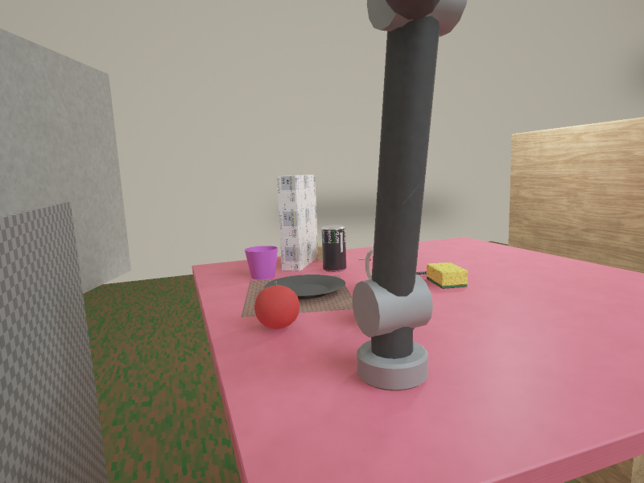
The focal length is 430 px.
What depth would a depth sensor at the camera report for the box seen at 297,220, in inches? Leave out the unit.
46.1
which one is more distant the spot at 414,88 or the can seen at 333,248
can seen at 333,248
how about the spot at 614,202, is it farther than 30in from the camera
yes
Tell me whether the cup seen at 262,261 is closer to the camera than the spot at 374,443.
no
What is the Euclidean distance between the sponge seen at 447,275 and the spot at 389,204, in inches? Leave out the unit.
20.5
